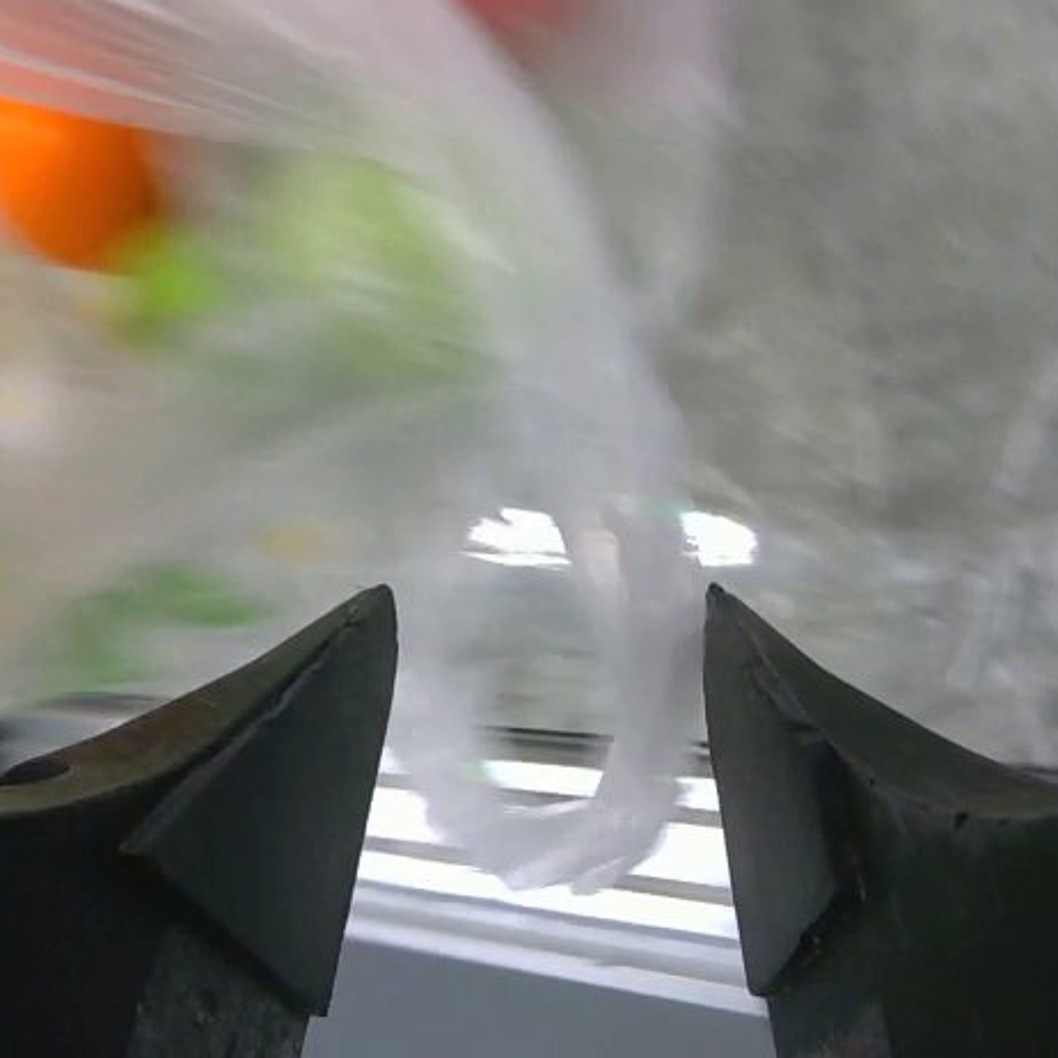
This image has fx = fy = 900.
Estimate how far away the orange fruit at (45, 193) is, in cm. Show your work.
Real size ~ 4.1 cm
Edges: (33, 248), (64, 112)
Size in pixels = sqrt((64 - 33)**2 + (248 - 112)**2) = 139 px
Depth = focal length * real size / size in pixels = 900 * 4.1 / 139 = 26.5 cm
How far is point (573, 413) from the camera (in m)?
0.286
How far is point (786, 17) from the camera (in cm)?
24.3
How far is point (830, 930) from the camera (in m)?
0.074
